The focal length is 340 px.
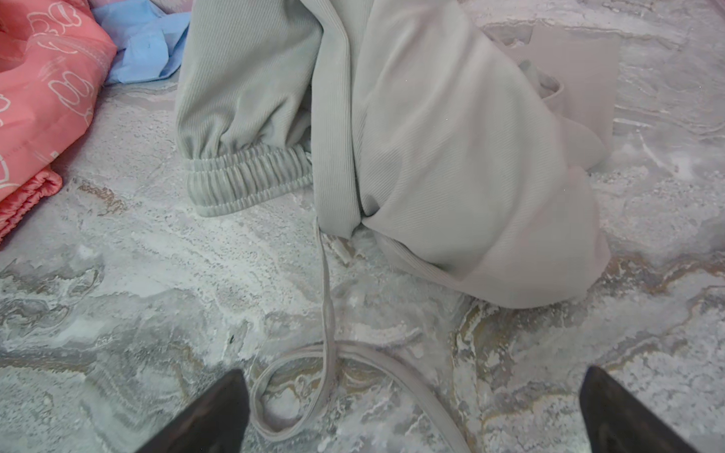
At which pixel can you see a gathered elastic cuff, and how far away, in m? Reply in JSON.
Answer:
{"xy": [245, 183], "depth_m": 0.202}

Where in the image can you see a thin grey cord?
(326,298)

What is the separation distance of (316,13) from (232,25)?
0.042 meters

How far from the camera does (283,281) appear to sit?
23.9 centimetres

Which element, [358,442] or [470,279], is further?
[358,442]

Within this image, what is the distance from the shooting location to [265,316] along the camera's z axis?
0.761 feet

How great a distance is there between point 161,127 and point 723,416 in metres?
0.452

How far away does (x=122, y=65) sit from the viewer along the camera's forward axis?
0.413 meters

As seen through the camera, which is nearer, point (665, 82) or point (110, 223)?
point (665, 82)

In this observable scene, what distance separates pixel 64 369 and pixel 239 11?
24.6 centimetres

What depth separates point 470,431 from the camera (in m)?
0.170

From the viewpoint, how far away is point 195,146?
7.45 inches

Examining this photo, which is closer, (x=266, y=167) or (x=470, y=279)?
(x=470, y=279)

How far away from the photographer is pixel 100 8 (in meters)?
0.459

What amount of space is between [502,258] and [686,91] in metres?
0.205

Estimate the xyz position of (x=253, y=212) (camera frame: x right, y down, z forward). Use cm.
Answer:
(-8.1, -1.1, 27.2)

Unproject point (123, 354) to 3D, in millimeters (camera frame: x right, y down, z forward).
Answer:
(-152, 76, 252)

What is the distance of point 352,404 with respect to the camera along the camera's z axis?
0.193 m

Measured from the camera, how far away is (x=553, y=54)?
0.253m
